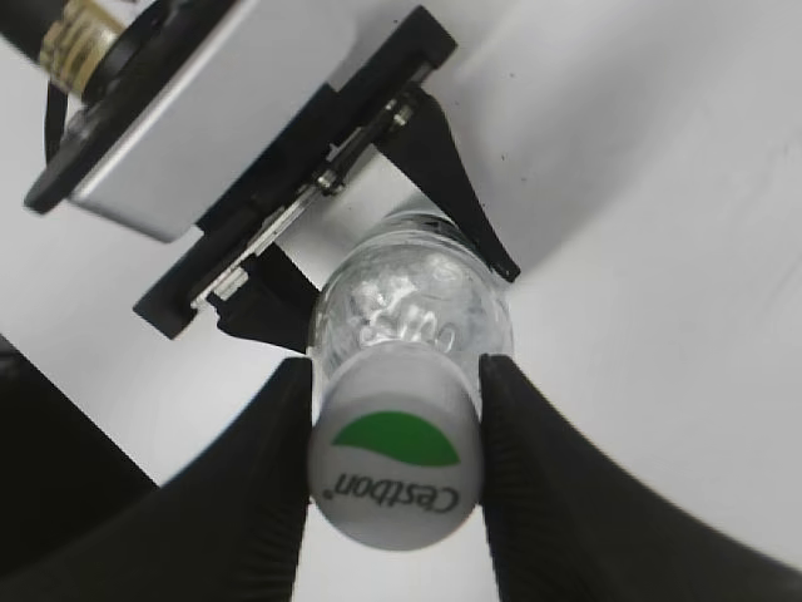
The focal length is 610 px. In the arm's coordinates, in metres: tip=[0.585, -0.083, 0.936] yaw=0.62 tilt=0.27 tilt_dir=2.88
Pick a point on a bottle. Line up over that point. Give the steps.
Bottle: pixel (410, 312)
Where the gripper would land: (398, 406)
Gap right in the picture ≈ -0.002 m
Gap up in the picture ≈ 0.009 m
Picture right, in the arm's axes = (cos(yaw), sin(yaw)) = (cos(0.62), sin(0.62)) = (0.814, 0.581)
Picture up, in the arm's axes = (-sin(yaw), cos(yaw)) = (-0.581, 0.814)
Move = gap right × picture right + gap up × picture up = -0.002 × (0.814, 0.581) + 0.009 × (-0.581, 0.814) = (-0.007, 0.006) m
Goal = tip + move = (0.585, -0.083) + (-0.007, 0.006) = (0.578, -0.077) m
Distance to move = √((-0.007)² + 0.006²) = 0.009 m
Lined up to begin with (within 0.02 m)? 0.009 < 0.02, so yes
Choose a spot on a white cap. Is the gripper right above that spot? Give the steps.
White cap: pixel (396, 467)
Where the gripper would land: (398, 406)
Gap right in the picture ≈ 0.003 m
Gap up in the picture ≈ -0.003 m
Picture right, in the arm's axes = (cos(yaw), sin(yaw)) = (cos(0.62), sin(0.62)) = (0.814, 0.581)
Picture up, in the arm's axes = (-sin(yaw), cos(yaw)) = (-0.581, 0.814)
Move = gap right × picture right + gap up × picture up = 0.003 × (0.814, 0.581) + (-0.003) × (-0.581, 0.814) = (0.004, -0.001) m
Goal = tip + move = (0.585, -0.083) + (0.004, -0.001) = (0.589, -0.084) m
Distance to move = √(0.004² + (-0.001)²) = 0.004 m
Lined up (within 0.02 m)? 0.004 < 0.02, so yes
